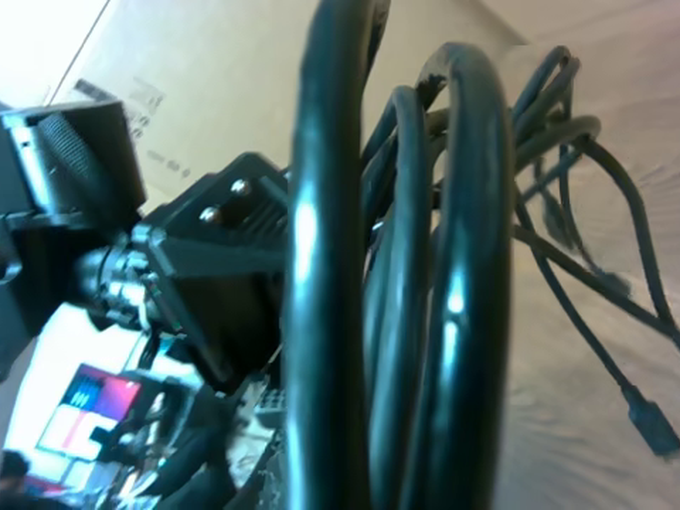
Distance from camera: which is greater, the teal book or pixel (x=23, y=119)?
I don't see the teal book anywhere in the frame.

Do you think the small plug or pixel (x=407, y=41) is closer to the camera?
The small plug is closer.

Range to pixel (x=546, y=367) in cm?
48.9 cm, roughly.

